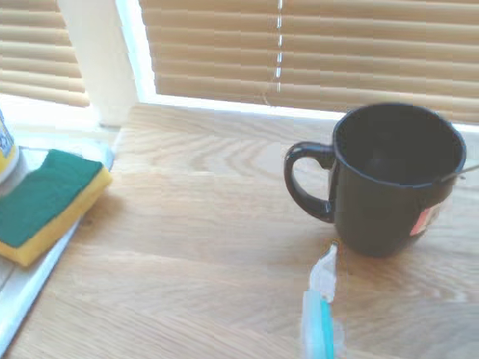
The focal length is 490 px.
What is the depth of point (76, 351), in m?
0.345
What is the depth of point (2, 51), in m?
0.607
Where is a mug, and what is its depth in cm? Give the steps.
Location: (391, 153)
Endpoints: (331, 223), (423, 108)
Apparent span = √((423 − 331)² + (223 − 108)²) = 147 px
Physical span ≈ 10.4 cm
Depth = focal length × physical span / apparent span = 490 × 10.4 / 147 = 34.7 cm
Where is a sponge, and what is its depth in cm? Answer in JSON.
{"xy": [24, 223], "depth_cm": 38.4}
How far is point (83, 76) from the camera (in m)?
0.595
